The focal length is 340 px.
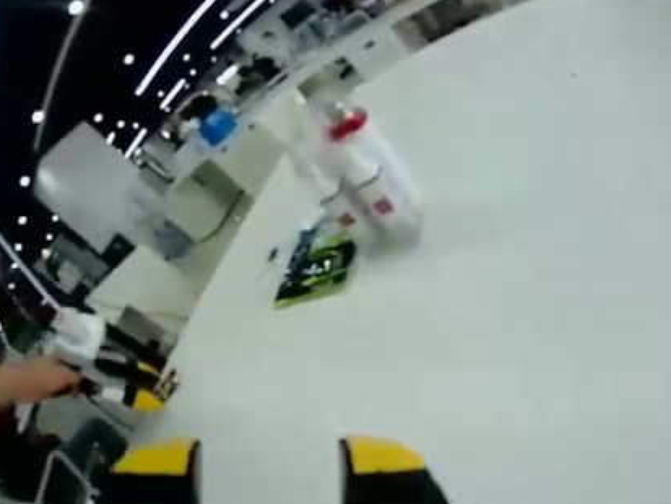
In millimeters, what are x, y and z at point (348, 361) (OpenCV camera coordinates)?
(13, 92, 279)

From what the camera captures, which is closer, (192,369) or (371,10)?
(192,369)

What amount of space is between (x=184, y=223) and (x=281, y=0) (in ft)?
13.171

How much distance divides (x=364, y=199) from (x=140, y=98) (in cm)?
541.9

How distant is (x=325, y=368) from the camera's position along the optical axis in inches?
11.40

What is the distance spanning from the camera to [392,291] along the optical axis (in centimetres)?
30.7

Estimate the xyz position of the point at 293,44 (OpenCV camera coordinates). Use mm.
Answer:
(-520, -3424, 4829)

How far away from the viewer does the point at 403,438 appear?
0.199m

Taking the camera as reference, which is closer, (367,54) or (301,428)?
(301,428)

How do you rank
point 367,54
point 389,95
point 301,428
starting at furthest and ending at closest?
1. point 367,54
2. point 389,95
3. point 301,428

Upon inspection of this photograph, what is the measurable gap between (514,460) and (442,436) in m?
0.052

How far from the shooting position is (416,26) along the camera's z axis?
258.7 cm

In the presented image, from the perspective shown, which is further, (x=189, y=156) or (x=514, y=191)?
(x=189, y=156)

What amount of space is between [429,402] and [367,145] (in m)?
0.218

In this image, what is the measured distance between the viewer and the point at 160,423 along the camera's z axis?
389 millimetres

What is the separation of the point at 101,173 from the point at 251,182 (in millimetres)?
2496

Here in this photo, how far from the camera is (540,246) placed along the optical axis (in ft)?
0.763

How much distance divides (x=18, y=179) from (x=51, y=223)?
3.013ft

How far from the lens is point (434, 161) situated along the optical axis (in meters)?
0.409

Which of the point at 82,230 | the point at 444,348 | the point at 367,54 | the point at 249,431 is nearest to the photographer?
the point at 444,348

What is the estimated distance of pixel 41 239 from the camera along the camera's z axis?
3.638 meters

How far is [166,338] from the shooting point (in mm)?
1889

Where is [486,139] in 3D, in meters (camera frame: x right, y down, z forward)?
(0.187, -0.138, 0.370)
